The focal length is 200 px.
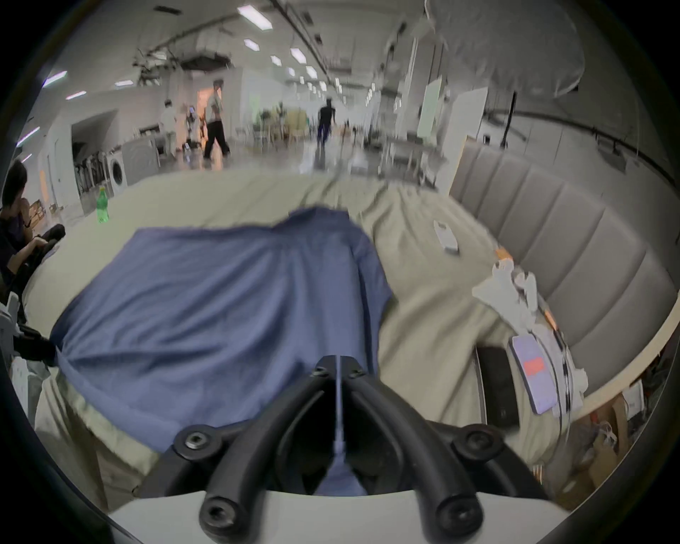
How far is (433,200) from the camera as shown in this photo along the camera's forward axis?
62.3 centimetres

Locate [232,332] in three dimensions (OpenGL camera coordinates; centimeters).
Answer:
(-13.2, -7.4, -21.8)

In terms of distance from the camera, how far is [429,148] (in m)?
3.241

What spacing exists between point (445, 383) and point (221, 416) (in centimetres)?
25.5

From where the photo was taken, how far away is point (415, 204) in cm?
56.8

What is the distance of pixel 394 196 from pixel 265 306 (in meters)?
0.519

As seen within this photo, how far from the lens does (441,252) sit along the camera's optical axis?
40.0 centimetres

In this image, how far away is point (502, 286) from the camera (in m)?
0.333

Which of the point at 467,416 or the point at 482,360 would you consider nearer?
the point at 467,416

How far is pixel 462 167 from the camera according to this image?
806mm

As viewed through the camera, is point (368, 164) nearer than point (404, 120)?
Yes

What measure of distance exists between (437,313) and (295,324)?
0.209m

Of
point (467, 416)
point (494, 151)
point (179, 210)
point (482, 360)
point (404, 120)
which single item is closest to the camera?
point (467, 416)

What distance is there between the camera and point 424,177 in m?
2.743

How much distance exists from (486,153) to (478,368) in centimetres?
87.0

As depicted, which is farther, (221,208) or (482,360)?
(221,208)

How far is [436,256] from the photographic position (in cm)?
38.7

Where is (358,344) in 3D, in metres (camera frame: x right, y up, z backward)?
(0.020, -0.081, -0.216)

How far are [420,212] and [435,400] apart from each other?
48.2 centimetres

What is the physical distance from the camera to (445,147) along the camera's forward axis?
8.684 feet

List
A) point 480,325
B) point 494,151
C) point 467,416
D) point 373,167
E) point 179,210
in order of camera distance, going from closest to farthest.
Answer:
point 467,416 < point 480,325 < point 179,210 < point 494,151 < point 373,167

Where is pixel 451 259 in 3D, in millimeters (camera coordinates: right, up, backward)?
(237, 27, -386)

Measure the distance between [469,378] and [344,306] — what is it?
19.7 cm
